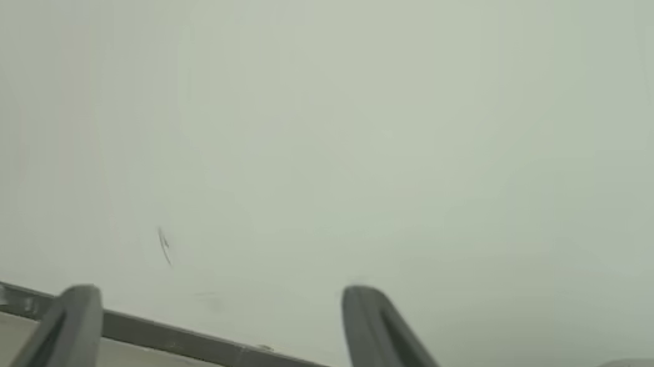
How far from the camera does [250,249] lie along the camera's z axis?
0.859 meters

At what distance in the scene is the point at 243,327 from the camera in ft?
3.010

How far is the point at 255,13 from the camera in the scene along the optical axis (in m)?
0.725

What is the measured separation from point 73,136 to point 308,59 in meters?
0.309

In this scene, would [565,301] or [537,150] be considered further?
[565,301]

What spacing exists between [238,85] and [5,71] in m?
0.282

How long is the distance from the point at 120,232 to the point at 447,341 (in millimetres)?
527

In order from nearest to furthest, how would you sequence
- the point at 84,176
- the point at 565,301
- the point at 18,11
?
the point at 18,11, the point at 84,176, the point at 565,301

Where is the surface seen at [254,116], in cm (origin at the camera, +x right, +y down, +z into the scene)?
(-9.2, -8.3, 77.8)

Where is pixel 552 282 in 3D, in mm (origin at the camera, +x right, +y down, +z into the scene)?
(328, 149, 959)

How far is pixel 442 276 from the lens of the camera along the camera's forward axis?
3.042 ft

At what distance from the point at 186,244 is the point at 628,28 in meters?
0.613

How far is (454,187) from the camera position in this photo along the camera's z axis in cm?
86.4

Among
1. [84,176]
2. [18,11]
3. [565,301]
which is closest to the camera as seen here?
[18,11]

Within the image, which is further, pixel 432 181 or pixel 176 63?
pixel 432 181

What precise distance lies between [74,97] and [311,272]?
406 mm

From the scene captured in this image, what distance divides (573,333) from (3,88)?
35.54 inches

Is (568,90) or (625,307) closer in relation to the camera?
(568,90)

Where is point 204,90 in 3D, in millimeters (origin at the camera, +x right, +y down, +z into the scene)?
(-151, -114, 754)

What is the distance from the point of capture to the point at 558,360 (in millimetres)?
1033

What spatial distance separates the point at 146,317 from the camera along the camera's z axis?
2.907 feet

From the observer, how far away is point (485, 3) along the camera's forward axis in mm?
762

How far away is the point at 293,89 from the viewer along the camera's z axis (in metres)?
0.770
